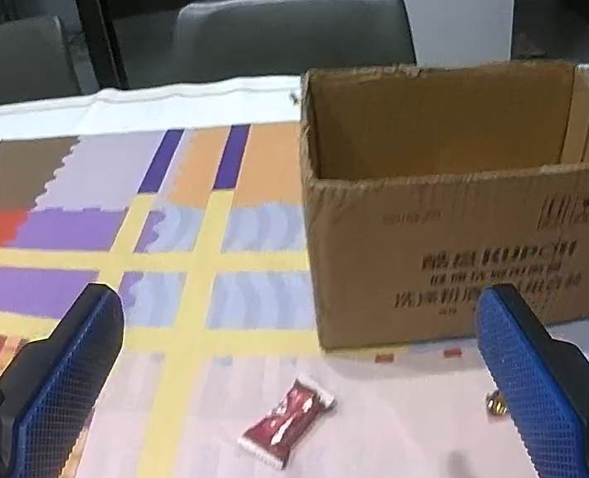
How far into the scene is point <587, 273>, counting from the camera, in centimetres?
31.1
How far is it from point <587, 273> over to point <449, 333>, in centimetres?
10.8
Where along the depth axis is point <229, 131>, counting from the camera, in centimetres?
62.2
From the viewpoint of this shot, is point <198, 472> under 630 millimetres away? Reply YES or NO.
YES
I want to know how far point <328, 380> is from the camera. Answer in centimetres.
35.4
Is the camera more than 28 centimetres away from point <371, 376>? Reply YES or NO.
YES
